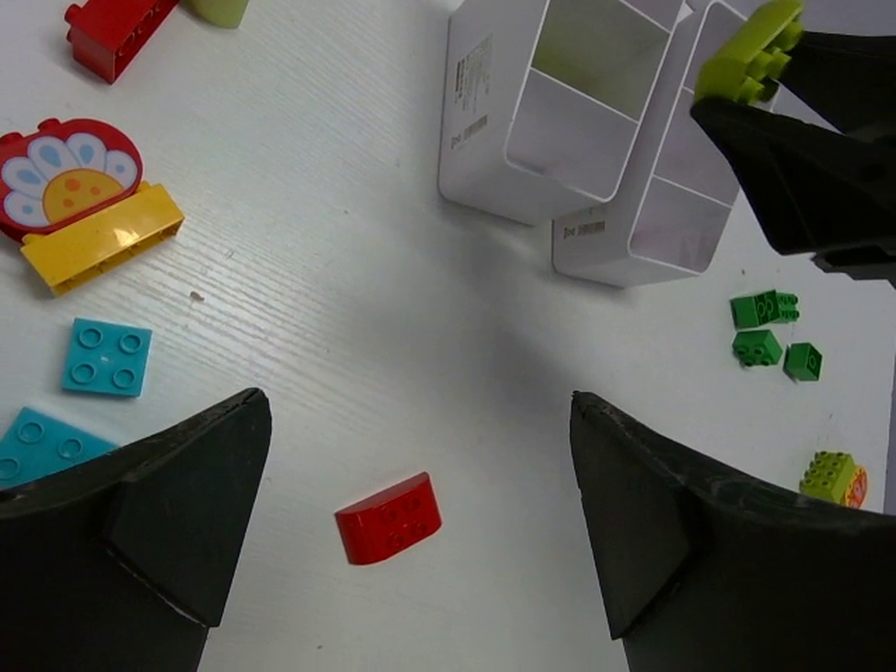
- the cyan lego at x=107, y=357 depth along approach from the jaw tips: 67 millimeters
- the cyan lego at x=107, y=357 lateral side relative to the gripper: left
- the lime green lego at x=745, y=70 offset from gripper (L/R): right: 126 millimeters
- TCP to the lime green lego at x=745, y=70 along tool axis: 137 millimeters
